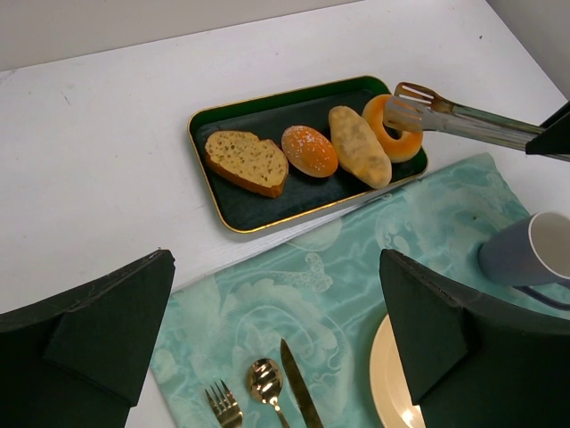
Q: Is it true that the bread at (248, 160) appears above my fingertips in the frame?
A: Yes.
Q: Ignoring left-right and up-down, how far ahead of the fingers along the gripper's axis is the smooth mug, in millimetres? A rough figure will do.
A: 134 mm.
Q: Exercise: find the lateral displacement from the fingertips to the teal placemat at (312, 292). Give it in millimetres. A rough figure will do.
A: Right by 36 mm.
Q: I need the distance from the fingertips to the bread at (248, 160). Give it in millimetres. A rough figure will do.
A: 307 mm.
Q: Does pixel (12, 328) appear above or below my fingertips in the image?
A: Below.
